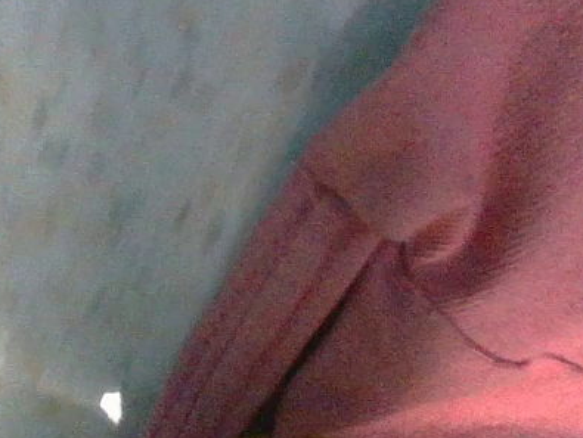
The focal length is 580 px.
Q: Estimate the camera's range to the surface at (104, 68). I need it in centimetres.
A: 6.7
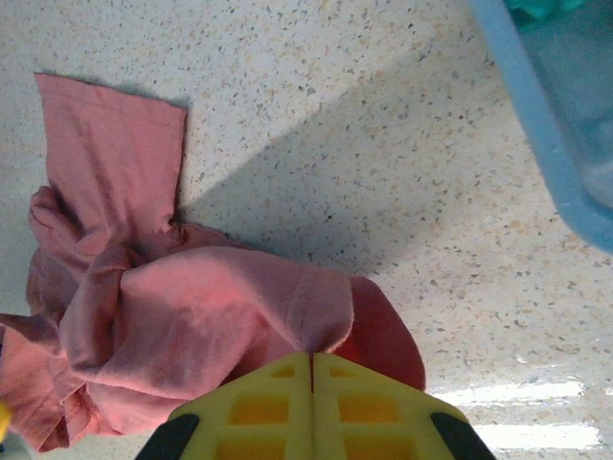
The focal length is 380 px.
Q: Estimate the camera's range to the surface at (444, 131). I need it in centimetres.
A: 16.9
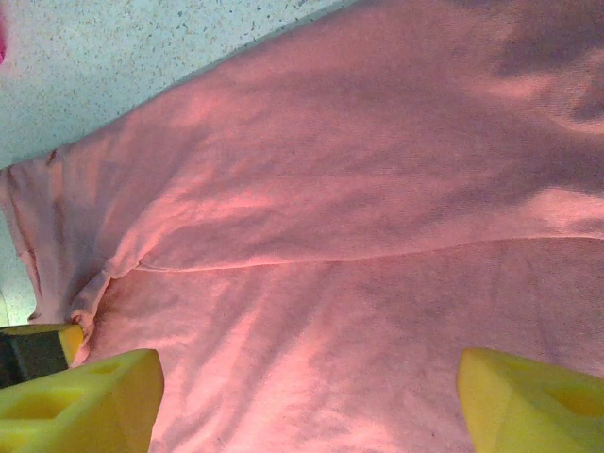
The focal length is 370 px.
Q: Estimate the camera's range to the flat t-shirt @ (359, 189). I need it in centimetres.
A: 20.3
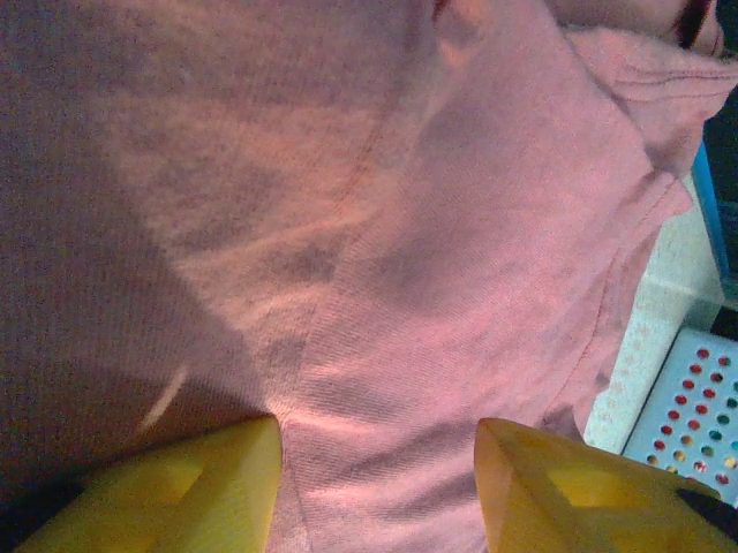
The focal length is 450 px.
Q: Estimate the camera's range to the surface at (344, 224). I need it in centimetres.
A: 9.1
